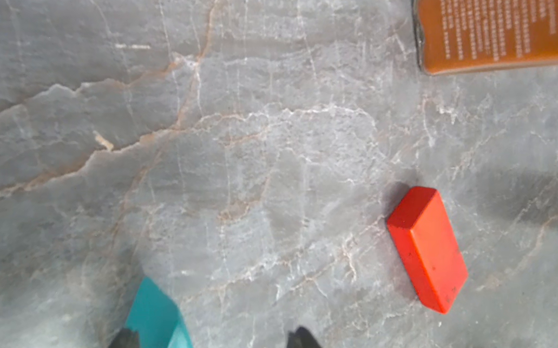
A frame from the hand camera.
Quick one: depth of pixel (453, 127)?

24.1 cm, roughly.

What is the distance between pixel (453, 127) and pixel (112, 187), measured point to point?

Estimated: 20.5 cm.

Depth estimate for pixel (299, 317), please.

Looks like 17.3 cm.

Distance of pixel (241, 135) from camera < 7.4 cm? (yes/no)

no

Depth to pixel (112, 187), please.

Around 11.0 cm.

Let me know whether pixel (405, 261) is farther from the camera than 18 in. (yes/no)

no

